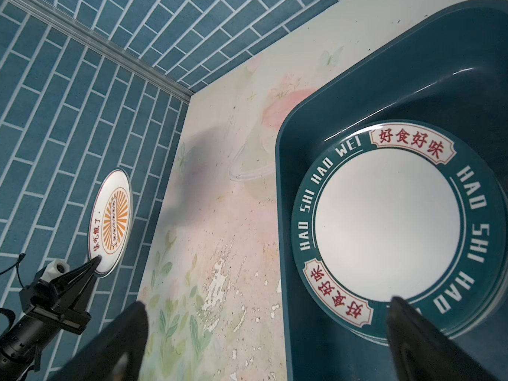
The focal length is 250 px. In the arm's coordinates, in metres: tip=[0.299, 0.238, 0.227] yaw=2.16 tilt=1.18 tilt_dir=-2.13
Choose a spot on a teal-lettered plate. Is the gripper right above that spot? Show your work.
Teal-lettered plate: pixel (401, 220)
Spot straight below the gripper: (429, 320)
Offset right in the picture ~ 0.013 m (measured in the arm's xy plane; from this camera angle, the point appears left of the landing spot)
Offset up in the picture ~ 0.072 m
Picture right, in the arm's axes = (cos(yaw), sin(yaw)) = (cos(2.16), sin(2.16)) = (-0.556, 0.831)
Picture up, in the arm's axes = (-sin(yaw), cos(yaw)) = (-0.831, -0.556)
Move = offset right * picture right + offset up * picture up = 0.013 * (-0.556, 0.831) + 0.072 * (-0.831, -0.556) = (-0.067, -0.029) m
New position = tip + move = (0.299, 0.238) + (-0.067, -0.029) = (0.232, 0.209) m
Length of the move = sqrt((-0.067)**2 + (-0.029)**2) = 0.073 m
Lined up (within 0.02 m)? 0.073 >= 0.02, so no
